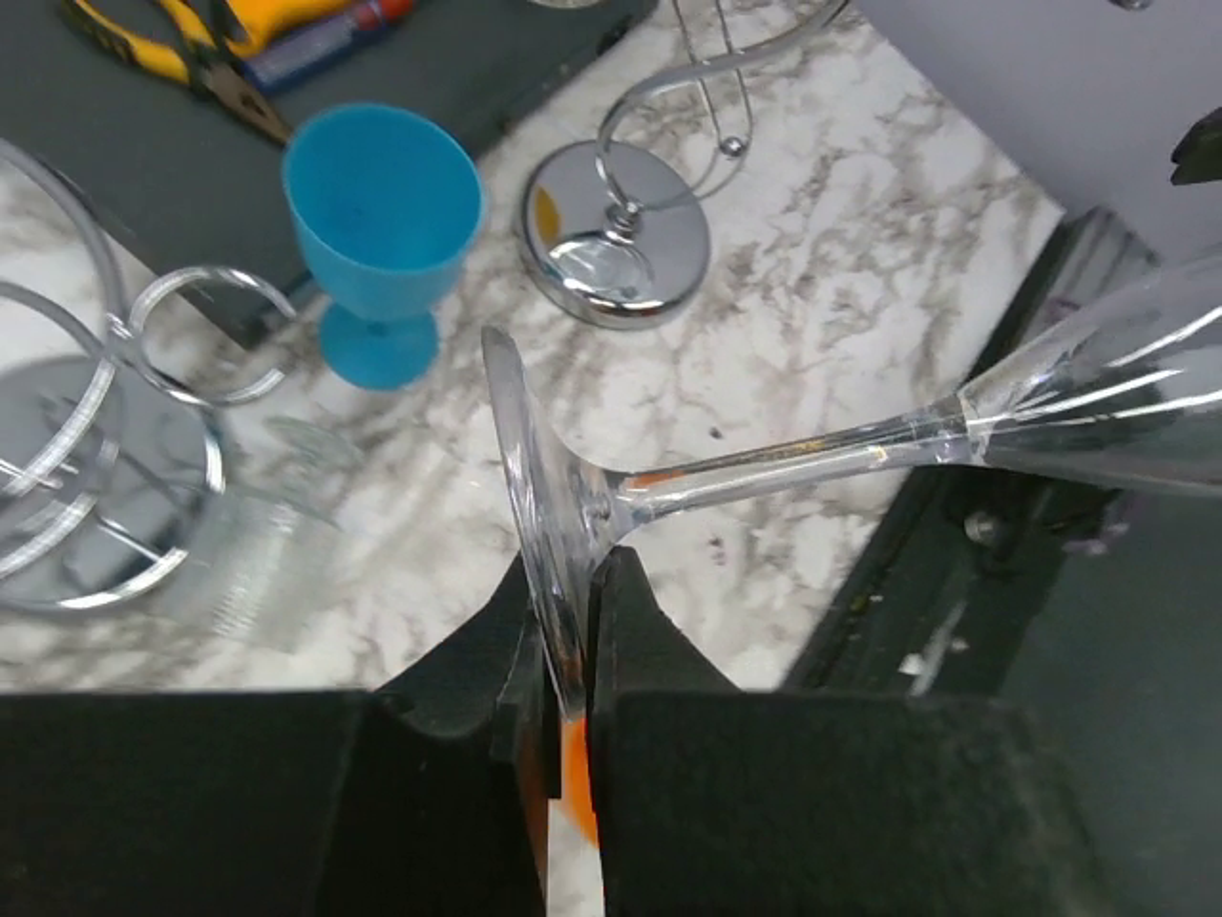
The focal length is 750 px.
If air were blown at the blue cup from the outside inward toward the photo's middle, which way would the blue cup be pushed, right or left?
right
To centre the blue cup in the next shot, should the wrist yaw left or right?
left
